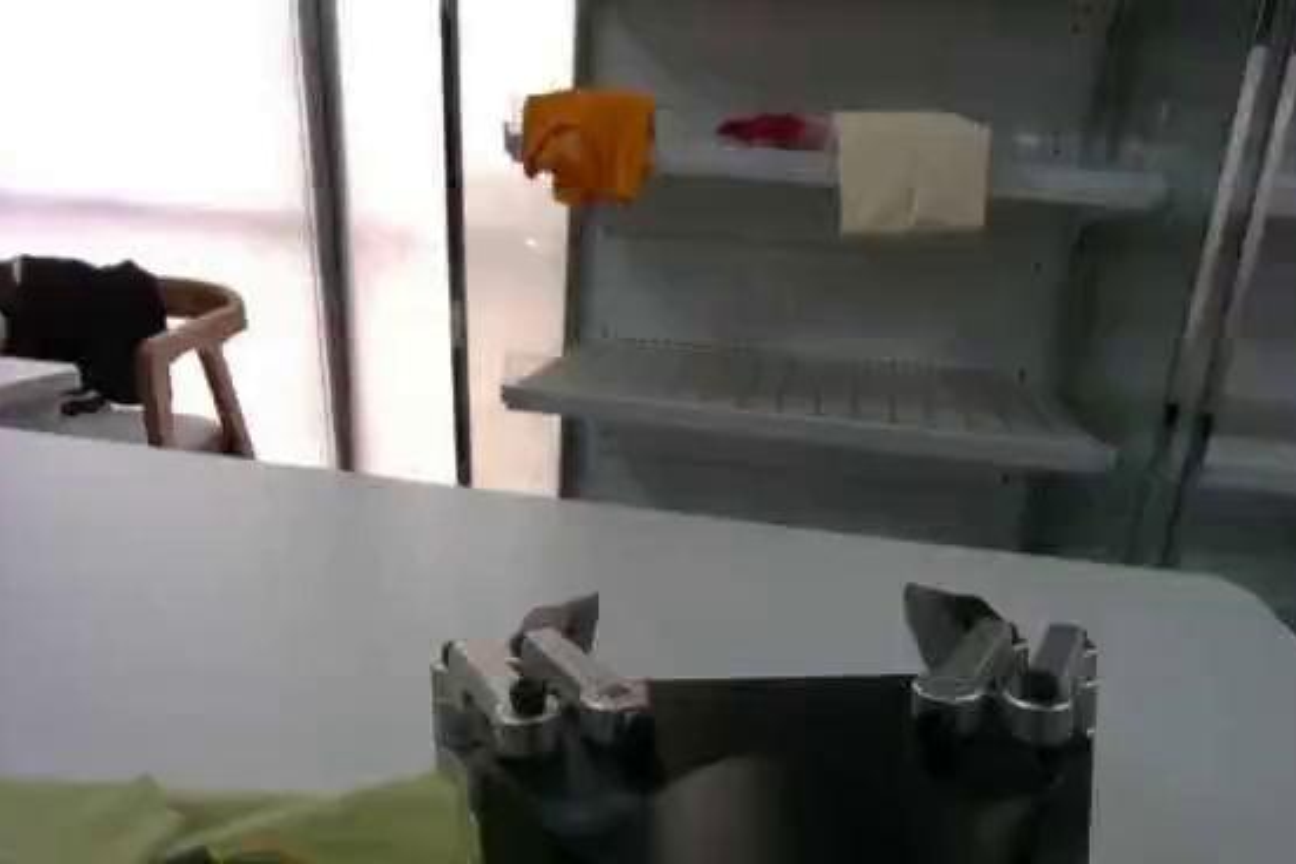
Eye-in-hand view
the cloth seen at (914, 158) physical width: 193 mm
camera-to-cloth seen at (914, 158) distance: 1022 mm
